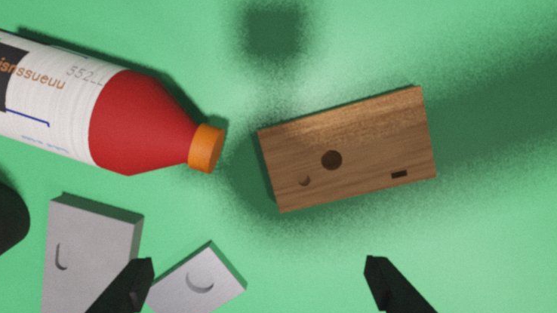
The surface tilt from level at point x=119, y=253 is 0°.
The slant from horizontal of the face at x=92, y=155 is 36°.
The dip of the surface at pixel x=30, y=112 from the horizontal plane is 6°.
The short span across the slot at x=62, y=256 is 1 centimetre.
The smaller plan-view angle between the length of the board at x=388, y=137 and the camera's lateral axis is 15°.
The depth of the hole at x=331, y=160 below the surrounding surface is 1 centimetre.
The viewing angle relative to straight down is 10°.
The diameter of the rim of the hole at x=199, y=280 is 2 centimetres.
